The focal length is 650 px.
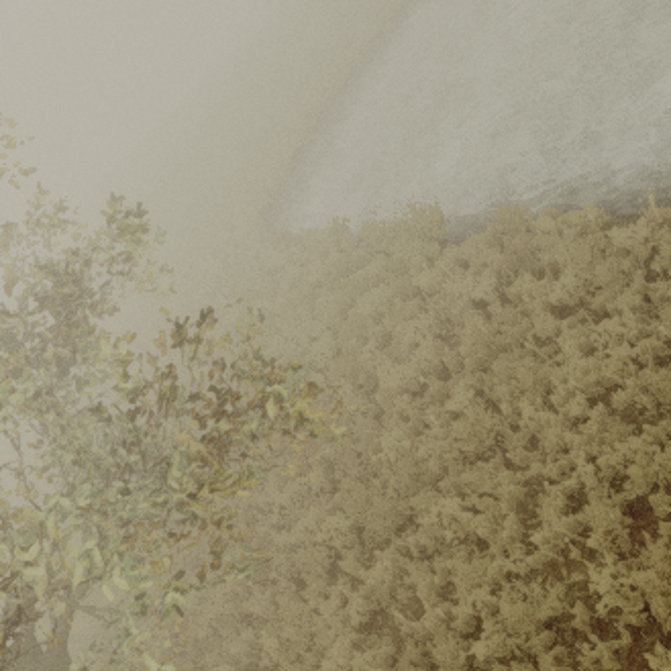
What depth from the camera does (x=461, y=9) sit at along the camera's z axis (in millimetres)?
19765

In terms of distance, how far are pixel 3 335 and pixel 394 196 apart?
9.34 m

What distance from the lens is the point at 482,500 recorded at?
7.73 meters

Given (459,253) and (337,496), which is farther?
(459,253)

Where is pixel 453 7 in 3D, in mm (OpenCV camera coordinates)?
(3635, -9747, 20303)

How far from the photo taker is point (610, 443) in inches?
288

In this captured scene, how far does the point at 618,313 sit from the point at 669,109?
14.4ft

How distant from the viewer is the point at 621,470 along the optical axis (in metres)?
6.72

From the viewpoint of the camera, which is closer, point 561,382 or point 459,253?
point 561,382

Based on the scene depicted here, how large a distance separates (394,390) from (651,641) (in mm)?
5457

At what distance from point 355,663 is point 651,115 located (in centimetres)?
970

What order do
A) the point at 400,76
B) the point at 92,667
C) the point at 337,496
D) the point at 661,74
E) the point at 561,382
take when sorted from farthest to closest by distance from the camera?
the point at 400,76
the point at 92,667
the point at 661,74
the point at 337,496
the point at 561,382

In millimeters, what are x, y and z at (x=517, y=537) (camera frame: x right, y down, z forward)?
(2174, 2417, 7457)

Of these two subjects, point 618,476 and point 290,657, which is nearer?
point 618,476

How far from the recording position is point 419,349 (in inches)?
411

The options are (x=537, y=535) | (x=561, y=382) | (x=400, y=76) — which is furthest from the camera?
(x=400, y=76)

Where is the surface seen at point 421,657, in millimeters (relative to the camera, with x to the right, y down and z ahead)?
(1034, 3851, 7418)

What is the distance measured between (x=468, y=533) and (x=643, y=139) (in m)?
7.05

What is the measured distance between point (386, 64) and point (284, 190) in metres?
5.19

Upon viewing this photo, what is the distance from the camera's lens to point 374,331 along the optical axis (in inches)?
475
